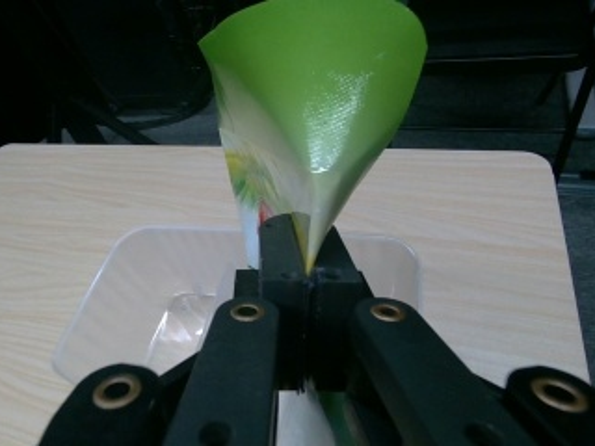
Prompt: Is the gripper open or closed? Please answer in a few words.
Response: Closed, gripping an item.

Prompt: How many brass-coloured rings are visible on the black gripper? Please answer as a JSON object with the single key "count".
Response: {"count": 4}

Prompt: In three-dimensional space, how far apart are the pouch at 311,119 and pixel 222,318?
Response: 47mm

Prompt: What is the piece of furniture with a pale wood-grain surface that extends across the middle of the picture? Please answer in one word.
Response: Table

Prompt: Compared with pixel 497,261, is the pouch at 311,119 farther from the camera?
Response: nope

